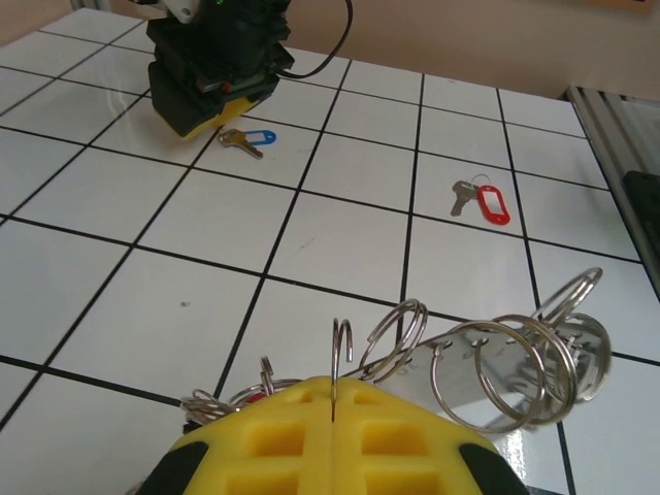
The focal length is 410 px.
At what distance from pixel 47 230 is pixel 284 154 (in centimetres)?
20.6

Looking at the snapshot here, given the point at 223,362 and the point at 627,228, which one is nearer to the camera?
the point at 223,362

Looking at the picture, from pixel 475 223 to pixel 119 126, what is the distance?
1.152 ft

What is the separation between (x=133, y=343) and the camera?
0.810 ft

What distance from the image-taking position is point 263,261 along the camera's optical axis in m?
0.302

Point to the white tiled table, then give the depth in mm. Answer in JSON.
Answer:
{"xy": [103, 299], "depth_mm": 266}

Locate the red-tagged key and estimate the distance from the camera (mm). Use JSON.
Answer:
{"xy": [481, 199], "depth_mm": 375}

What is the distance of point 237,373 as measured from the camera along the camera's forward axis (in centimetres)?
24.2

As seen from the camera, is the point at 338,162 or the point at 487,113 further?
the point at 487,113

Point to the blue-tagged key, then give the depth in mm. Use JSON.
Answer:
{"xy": [250, 139], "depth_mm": 403}

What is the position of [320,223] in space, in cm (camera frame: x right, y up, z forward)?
(-0.6, 2.2, 33.5)

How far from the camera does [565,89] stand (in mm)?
580

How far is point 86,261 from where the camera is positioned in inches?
11.22

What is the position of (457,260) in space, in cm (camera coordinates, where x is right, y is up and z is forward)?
(10.2, -0.8, 32.3)

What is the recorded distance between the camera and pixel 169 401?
0.227 m

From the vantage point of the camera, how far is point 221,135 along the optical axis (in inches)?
15.70

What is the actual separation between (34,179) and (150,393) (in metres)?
0.225

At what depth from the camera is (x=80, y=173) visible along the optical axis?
0.346m

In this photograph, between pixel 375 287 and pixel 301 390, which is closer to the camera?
pixel 301 390

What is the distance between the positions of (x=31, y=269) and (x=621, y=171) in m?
0.550
